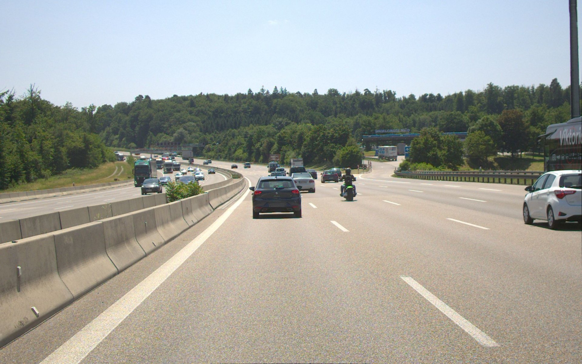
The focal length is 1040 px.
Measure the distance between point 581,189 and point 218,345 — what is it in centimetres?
1697

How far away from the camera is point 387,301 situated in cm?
1327

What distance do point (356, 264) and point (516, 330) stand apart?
26.8 feet

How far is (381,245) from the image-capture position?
78.0 ft

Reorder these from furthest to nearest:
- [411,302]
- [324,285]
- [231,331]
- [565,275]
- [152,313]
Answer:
1. [565,275]
2. [324,285]
3. [411,302]
4. [152,313]
5. [231,331]

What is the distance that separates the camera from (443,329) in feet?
35.5

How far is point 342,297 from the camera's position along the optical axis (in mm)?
13631

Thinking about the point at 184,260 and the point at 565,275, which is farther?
the point at 184,260

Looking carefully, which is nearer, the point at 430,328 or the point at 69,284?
the point at 430,328

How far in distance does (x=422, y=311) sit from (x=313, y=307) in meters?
1.36

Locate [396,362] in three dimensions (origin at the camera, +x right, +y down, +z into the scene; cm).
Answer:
(92, 157, 890)

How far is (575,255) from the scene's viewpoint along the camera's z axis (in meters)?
20.3

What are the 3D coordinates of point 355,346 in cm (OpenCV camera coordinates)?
(62, 157, 976)

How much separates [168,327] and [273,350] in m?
1.94

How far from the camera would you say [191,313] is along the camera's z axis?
40.2ft

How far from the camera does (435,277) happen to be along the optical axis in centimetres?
1633

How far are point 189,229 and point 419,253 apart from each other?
8.65 metres

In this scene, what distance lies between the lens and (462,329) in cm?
1075

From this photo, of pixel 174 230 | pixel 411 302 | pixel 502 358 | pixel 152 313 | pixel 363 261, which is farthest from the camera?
pixel 174 230

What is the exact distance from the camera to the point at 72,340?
1016cm

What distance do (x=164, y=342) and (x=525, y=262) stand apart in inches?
406

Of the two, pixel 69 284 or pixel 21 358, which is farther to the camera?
pixel 69 284

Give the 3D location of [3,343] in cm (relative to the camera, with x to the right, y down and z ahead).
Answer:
(-247, 141, 898)
